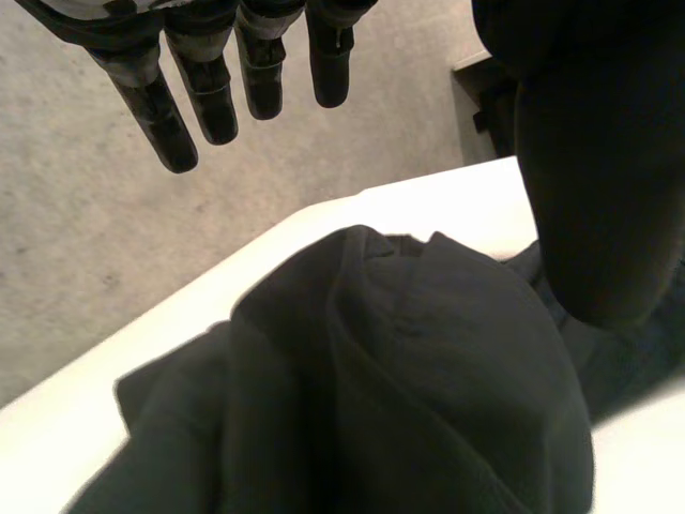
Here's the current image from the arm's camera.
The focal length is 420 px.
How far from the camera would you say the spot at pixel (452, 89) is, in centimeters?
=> About 156.4 cm
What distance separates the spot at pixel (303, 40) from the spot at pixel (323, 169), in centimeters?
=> About 30.7 cm
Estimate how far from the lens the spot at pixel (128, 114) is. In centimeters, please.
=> About 68.6 cm
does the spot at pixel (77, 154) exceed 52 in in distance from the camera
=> Nope
